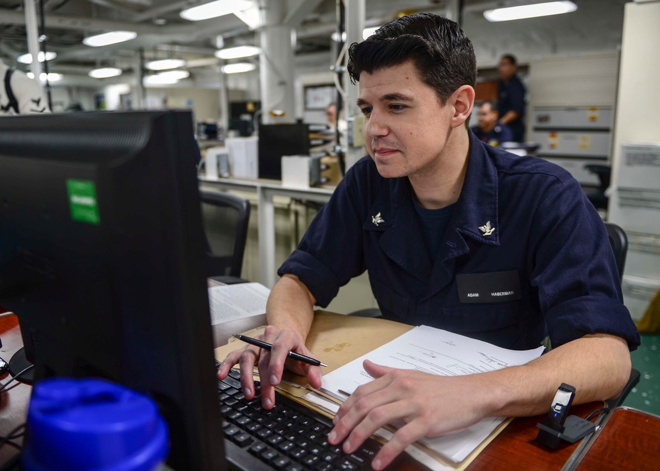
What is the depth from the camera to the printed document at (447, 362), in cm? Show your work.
Edges: (330, 371), (474, 450)
Physical size across the line of sight ~ 27.9 cm
Apparent size = sqrt((474 - 330)**2 + (450 - 371)**2) = 164 px
Focal length ~ 490 px
Depth = focal length * physical size / apparent size = 490 * 27.9 / 164 = 83.4 cm
